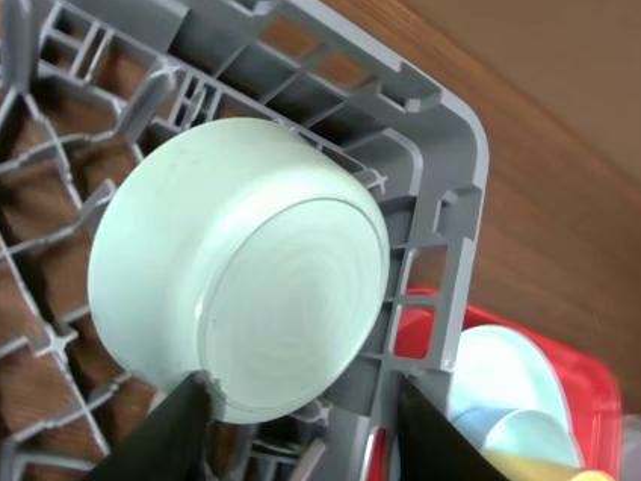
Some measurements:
1. Does the pale mint bowl @ <241, 257> have to move farther from or closer to the camera to get to the grey dishwasher rack @ <452, 145>?
farther
2. If we moved the grey dishwasher rack @ <452, 145> instead of the camera, which way sideways would it need to go to be horizontally centred in the photo?
left
3. Compared to the pale mint bowl @ <241, 257>, does the grey dishwasher rack @ <452, 145> lie to the left or the right in this wrist-camera image?
right
